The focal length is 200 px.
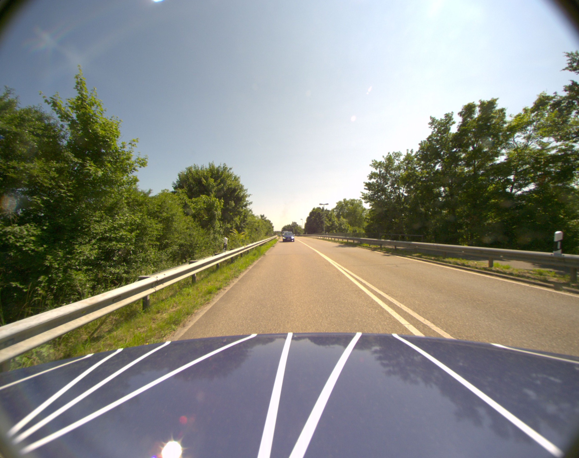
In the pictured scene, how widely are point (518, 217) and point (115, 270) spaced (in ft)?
57.6

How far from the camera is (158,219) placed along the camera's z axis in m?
6.91

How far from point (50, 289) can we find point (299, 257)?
10.7 metres

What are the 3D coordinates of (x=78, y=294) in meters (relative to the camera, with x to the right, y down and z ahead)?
(-4.21, 1.25, 4.03)

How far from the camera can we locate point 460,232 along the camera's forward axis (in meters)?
14.5

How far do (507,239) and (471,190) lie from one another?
337 centimetres

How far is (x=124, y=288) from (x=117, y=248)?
1204mm

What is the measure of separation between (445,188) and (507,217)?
13.7ft

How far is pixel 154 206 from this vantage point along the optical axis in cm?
662

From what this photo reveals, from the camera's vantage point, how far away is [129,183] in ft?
15.6

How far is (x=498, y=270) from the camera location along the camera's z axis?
7435mm

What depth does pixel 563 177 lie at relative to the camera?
344 inches

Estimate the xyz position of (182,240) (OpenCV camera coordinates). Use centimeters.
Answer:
(-453, 38, 849)

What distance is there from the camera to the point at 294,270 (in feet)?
29.3

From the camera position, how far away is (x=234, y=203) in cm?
1565

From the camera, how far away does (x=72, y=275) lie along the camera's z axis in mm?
4007

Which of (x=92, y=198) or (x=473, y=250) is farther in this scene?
(x=473, y=250)

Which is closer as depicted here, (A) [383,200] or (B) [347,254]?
(B) [347,254]

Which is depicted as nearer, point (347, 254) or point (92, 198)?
point (92, 198)

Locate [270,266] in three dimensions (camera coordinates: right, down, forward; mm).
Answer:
(-968, 1668, 9811)

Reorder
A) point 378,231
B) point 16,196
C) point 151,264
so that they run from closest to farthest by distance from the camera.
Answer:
point 16,196
point 151,264
point 378,231

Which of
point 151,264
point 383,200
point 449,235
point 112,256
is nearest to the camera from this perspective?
point 112,256

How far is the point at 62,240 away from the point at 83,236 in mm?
310
